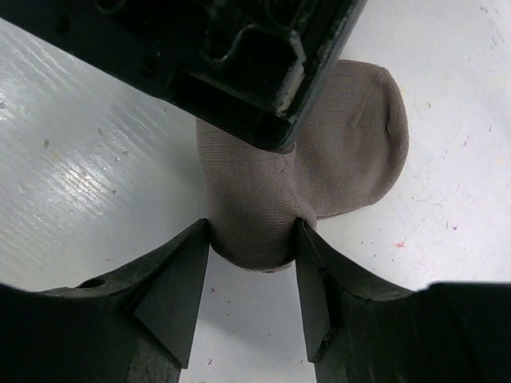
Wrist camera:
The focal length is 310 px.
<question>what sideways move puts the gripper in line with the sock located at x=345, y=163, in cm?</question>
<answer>5.0 centimetres right</answer>
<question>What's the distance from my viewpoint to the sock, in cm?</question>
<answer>Around 16.8 centimetres</answer>
